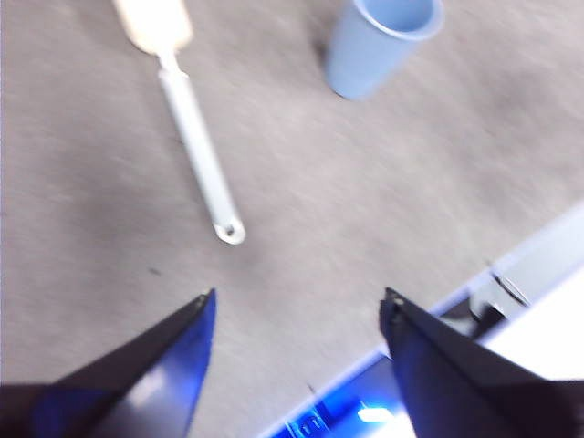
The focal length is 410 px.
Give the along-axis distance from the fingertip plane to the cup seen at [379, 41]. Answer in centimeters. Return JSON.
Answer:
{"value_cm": 27.3}
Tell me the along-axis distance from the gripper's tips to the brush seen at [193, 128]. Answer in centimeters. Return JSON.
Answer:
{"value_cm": 25.2}
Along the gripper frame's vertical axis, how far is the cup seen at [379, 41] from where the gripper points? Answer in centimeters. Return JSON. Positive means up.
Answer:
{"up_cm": 9.0}
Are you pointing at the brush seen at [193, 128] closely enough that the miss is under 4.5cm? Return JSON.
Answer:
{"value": false}
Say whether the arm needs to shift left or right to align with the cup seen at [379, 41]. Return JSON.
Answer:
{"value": "right"}
